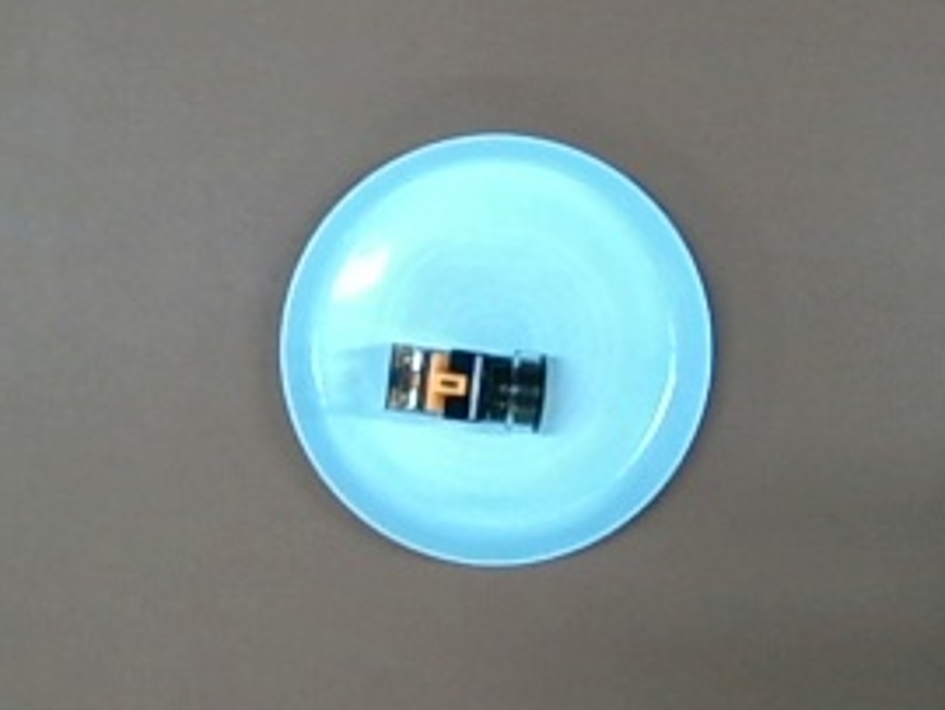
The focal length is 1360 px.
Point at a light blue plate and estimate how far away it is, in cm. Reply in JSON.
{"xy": [488, 243], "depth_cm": 60.1}
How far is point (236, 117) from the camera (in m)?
0.61
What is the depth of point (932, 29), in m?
0.60
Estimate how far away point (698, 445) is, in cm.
60.4
